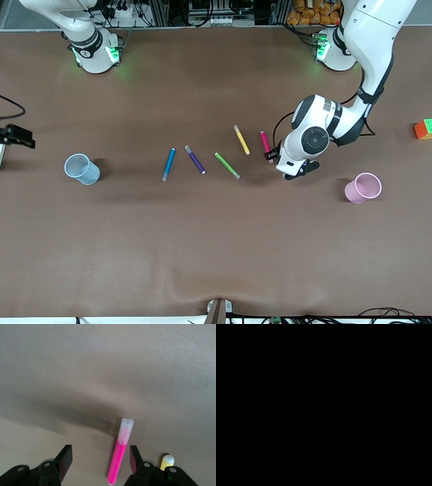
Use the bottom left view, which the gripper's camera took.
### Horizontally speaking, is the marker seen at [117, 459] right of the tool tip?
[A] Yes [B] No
A

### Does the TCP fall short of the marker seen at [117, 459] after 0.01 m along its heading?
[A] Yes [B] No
A

